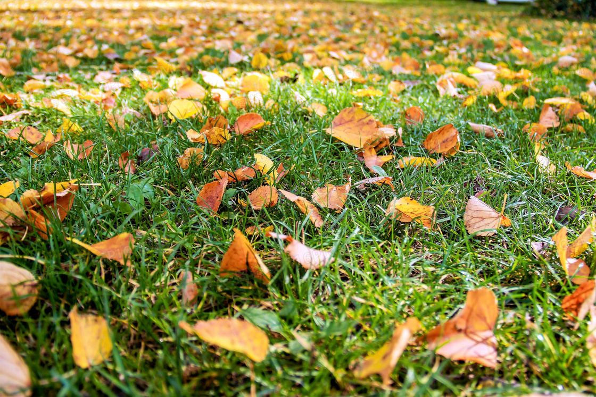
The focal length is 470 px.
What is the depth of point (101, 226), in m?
0.443
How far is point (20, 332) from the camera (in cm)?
35.3
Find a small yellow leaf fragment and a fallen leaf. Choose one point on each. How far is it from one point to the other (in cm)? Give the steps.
Small yellow leaf fragment: pixel (89, 339), depth ≈ 33.2 cm
Fallen leaf: pixel (232, 336), depth ≈ 32.6 cm
Difference across the image ≈ 10.1 cm
Depth difference = 33.2 - 32.6 = 0.6 cm
Total distance = √(difference across the image² + depth difference²) = √(10.1² + 0.6²) = 10.1 cm
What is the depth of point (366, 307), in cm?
38.0
